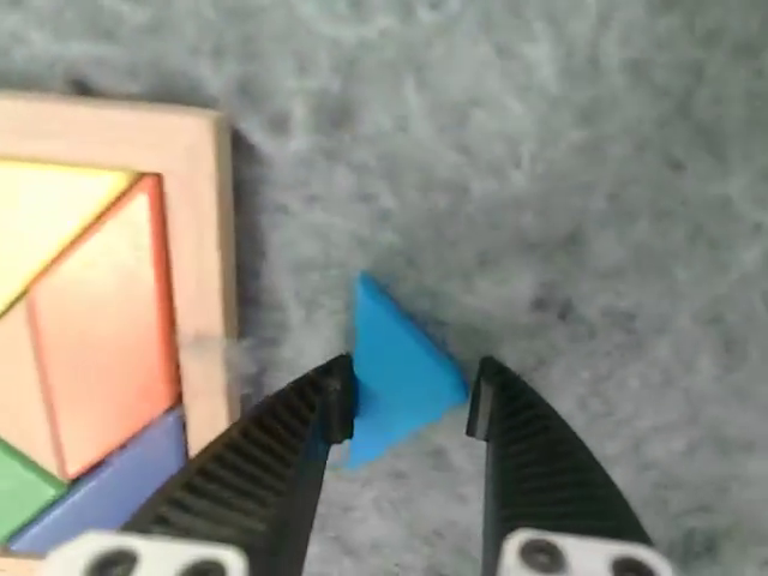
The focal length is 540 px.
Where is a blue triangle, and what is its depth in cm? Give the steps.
Position in the image: (402, 384)
Opposite edges: (354, 370), (462, 377)
Span in pixels = sqrt((462 - 354)^2 + (377 - 370)^2) = 108 px
Physical span ≈ 2.2 cm
Distance from the camera = focal length * physical span / span in pixels = 540 * 2.2 / 108 = 11.0 cm
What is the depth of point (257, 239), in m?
0.107
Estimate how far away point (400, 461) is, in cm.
13.0
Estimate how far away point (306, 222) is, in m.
0.105
